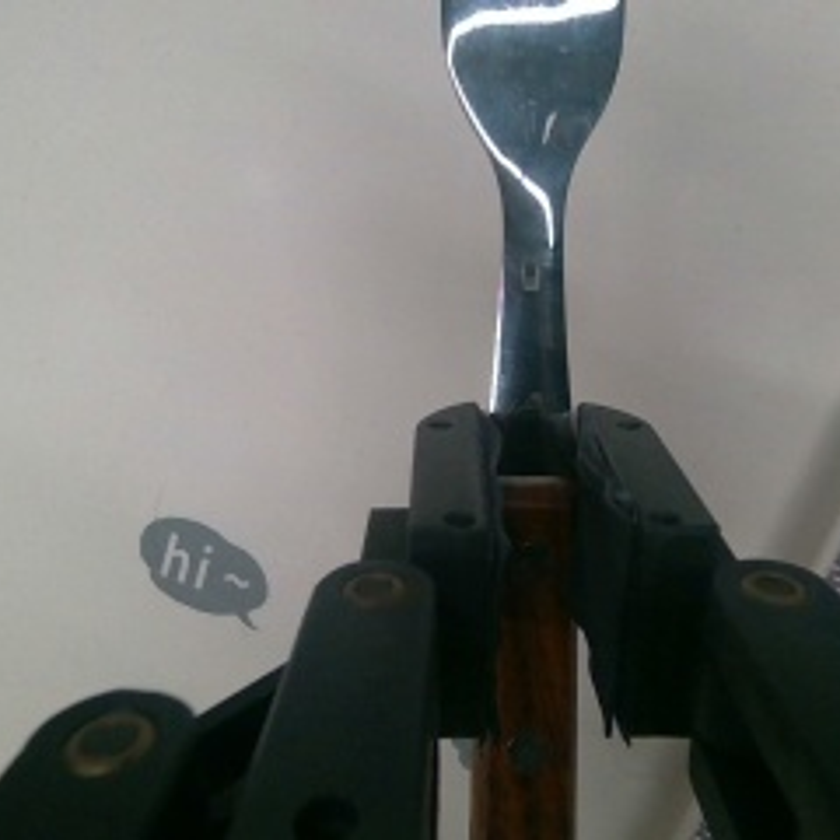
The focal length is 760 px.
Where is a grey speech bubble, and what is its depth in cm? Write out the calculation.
Position in the image: (208, 572)
Opposite edges: (141, 538), (263, 599)
Size in the image = sqrt((263 - 141)^2 + (599 - 538)^2) = 136 px
Real size ≈ 3.2 cm
Depth = focal length * real size / size in the image = 760 * 3.2 / 136 = 17.9 cm
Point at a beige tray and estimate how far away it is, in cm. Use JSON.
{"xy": [110, 222], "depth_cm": 17.6}
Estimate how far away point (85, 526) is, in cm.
17.6
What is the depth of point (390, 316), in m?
0.165
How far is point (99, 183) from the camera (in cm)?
17.7
